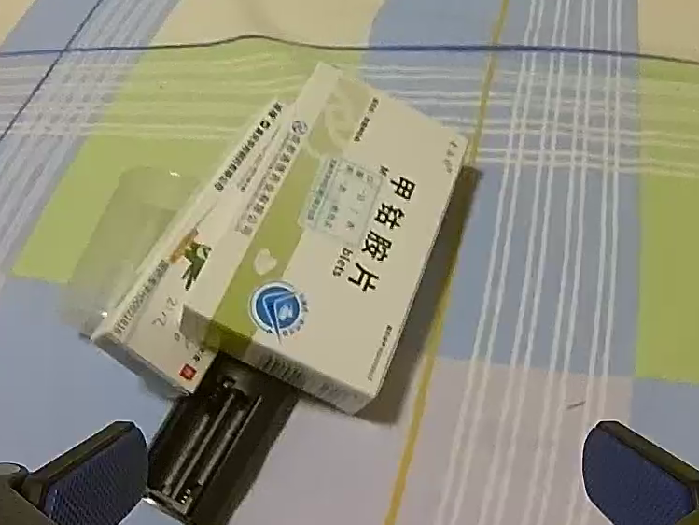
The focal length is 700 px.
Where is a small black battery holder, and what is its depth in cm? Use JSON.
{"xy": [217, 446], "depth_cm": 23.8}
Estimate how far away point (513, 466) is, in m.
0.227
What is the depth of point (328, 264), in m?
0.243
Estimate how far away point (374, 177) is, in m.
0.262
